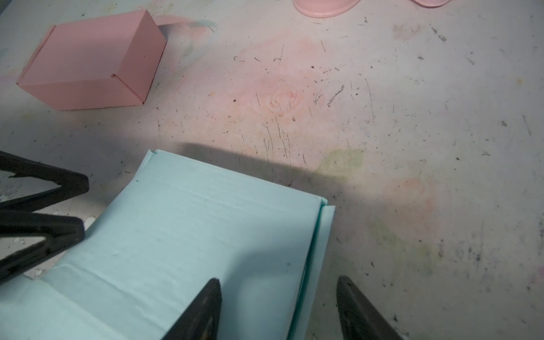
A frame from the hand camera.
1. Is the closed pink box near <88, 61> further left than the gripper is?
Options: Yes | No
Yes
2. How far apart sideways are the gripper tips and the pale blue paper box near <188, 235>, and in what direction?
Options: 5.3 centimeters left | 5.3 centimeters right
5.3 centimeters left
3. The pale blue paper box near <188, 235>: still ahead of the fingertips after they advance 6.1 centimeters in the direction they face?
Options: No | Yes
No
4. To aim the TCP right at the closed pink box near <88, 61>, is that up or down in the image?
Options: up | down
up
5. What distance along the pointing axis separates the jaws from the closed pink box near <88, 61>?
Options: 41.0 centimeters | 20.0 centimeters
20.0 centimeters
